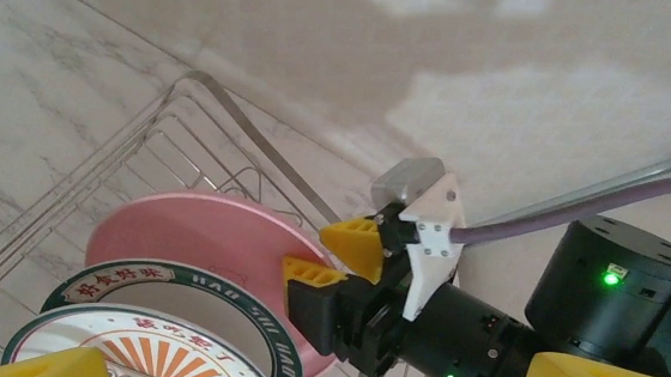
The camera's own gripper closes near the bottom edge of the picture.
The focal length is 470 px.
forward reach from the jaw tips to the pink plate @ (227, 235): 20.3 centimetres
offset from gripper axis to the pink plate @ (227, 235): Left 6.2 centimetres, down 8.5 centimetres
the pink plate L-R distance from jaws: Left 6.2 centimetres
